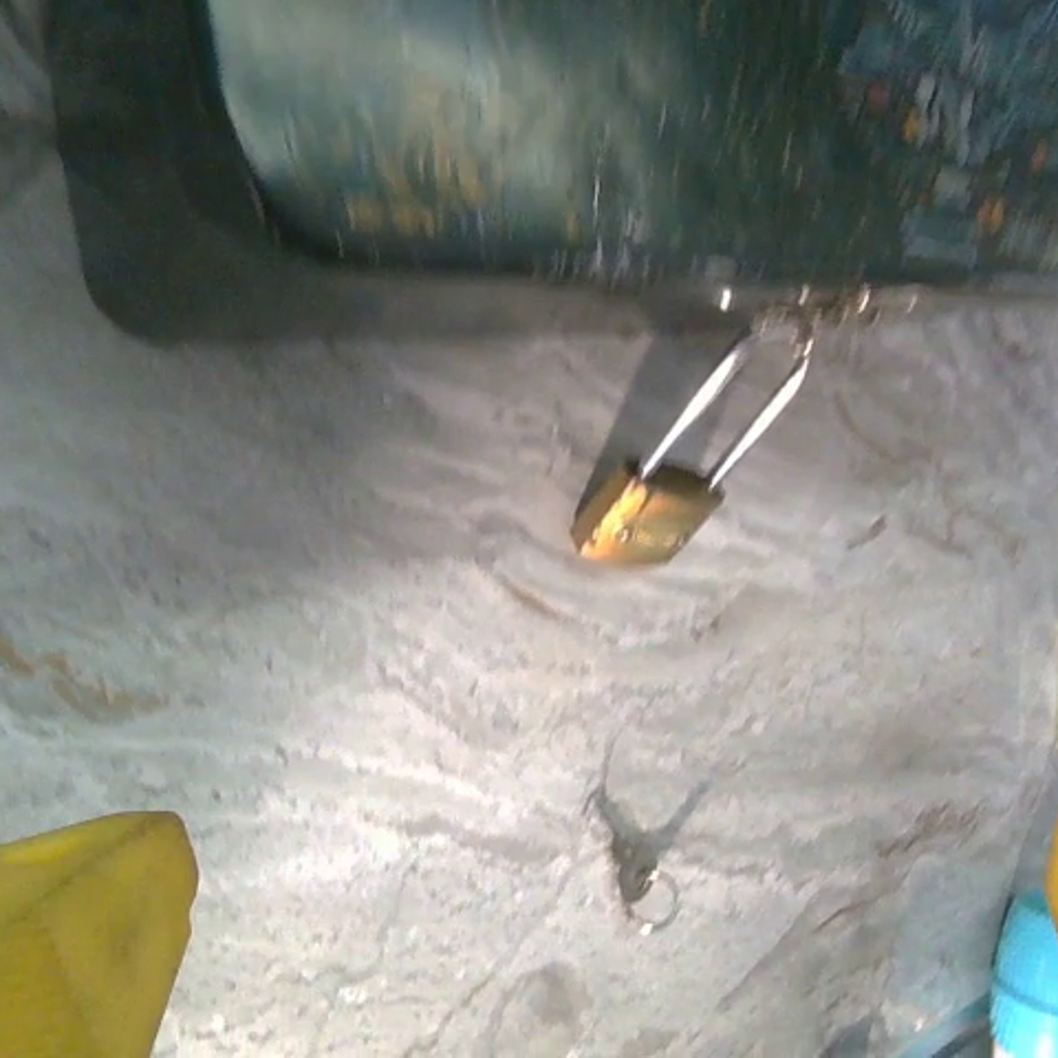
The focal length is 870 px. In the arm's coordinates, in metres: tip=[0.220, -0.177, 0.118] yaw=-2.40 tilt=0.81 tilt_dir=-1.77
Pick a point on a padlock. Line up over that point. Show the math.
Padlock: pixel (649, 508)
Spot straight below the gripper: (284, 702)
Error right in the picture: about 0.075 m
Error up in the picture: about 0.039 m
Picture right, in the arm's axes = (cos(yaw), sin(yaw)) = (cos(-2.40), sin(-2.40)) = (-0.737, -0.675)
Picture up, in the arm's axes = (-sin(yaw), cos(yaw)) = (0.675, -0.737)
Move = error right * picture right + error up * picture up = 0.075 * (-0.737, -0.675) + 0.039 * (0.675, -0.737) = (-0.029, -0.079) m
Target = tip + move = (0.220, -0.177) + (-0.029, -0.079) = (0.191, -0.256) m
Distance to move = sqrt((-0.029)^2 + (-0.079)^2) = 0.084 m
Lined up before the move (within 0.02 m)? 0.084 >= 0.02, so no
